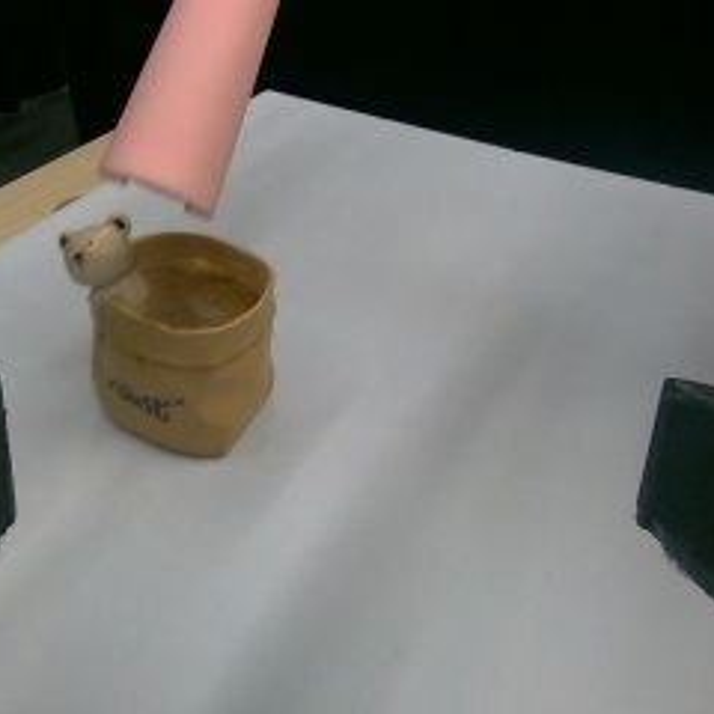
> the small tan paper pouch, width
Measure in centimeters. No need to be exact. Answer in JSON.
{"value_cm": 7}
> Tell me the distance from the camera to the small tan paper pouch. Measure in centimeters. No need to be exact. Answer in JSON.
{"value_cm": 25}
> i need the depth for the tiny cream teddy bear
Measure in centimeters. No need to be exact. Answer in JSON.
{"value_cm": 25}
